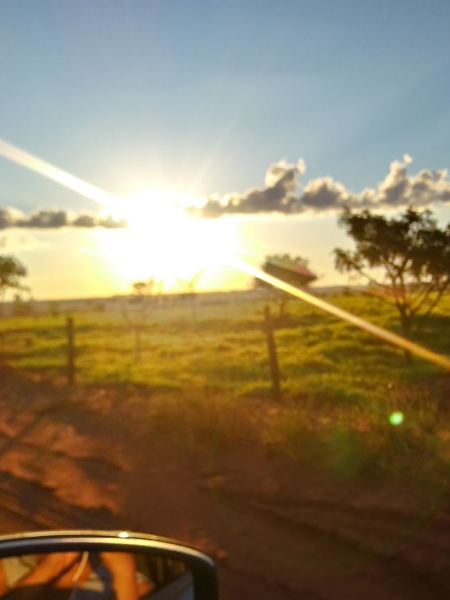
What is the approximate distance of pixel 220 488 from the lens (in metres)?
8.68

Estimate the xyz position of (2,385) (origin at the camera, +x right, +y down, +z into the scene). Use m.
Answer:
(-5.78, 2.24, 20.64)

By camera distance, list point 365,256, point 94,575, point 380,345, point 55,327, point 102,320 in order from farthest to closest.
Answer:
point 102,320 → point 55,327 → point 380,345 → point 365,256 → point 94,575

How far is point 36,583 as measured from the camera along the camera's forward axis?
206cm

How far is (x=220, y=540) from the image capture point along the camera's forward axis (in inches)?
278

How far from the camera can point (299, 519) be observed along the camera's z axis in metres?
7.31

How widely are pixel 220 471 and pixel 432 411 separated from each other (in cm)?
276

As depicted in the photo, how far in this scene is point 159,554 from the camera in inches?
87.5

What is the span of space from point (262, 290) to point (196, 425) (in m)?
46.6

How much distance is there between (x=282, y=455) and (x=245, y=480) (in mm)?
871

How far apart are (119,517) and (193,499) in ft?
2.92

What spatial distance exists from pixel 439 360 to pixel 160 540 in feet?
75.6

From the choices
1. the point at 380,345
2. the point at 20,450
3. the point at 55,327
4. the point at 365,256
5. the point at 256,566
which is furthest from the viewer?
the point at 55,327

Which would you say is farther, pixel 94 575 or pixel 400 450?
pixel 400 450

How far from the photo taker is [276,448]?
9.67 m

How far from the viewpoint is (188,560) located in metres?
2.23

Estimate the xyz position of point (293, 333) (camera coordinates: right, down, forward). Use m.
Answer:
(3.35, 1.65, 38.42)

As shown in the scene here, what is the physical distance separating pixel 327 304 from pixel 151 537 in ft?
165

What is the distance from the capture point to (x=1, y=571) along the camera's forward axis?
195 cm

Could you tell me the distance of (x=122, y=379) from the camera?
20.5 m

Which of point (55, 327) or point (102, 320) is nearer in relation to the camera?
point (55, 327)

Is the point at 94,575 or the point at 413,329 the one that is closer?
the point at 94,575

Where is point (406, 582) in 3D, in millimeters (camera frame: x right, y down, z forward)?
(1366, 2133, 5787)
